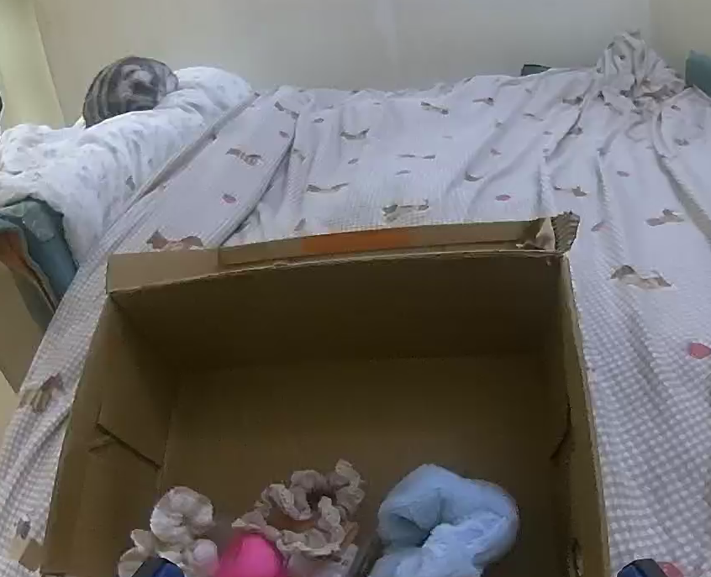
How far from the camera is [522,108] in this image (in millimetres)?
1254

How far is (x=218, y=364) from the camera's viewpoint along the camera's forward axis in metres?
0.380

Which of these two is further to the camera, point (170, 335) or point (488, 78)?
point (488, 78)

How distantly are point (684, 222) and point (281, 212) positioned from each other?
0.607m

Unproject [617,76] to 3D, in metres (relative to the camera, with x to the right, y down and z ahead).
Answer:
(0.768, -0.708, 1.371)

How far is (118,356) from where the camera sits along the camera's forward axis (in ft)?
1.041

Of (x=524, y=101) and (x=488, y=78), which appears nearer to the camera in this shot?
(x=524, y=101)

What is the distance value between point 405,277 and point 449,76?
1571 millimetres

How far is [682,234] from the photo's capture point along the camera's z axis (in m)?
0.561

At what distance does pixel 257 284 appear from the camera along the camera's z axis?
12.03 inches

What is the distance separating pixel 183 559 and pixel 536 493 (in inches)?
8.47

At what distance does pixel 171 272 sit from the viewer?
1.341 feet

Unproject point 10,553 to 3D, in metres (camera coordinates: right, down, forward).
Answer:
(-0.294, 0.192, 0.315)

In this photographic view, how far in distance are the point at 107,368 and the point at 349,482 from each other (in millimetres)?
172

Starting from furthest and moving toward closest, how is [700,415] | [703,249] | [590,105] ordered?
[590,105], [703,249], [700,415]

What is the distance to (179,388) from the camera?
385mm

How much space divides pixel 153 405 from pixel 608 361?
0.355m

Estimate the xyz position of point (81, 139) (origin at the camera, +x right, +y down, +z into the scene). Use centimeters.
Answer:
(-47.8, -28.9, 79.9)

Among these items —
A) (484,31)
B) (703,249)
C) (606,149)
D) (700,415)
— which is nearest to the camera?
(700,415)

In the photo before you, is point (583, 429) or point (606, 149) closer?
point (583, 429)

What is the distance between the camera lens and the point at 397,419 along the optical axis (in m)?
0.331

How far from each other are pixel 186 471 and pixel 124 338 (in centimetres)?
10.5

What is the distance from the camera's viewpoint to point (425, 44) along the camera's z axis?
5.263 ft
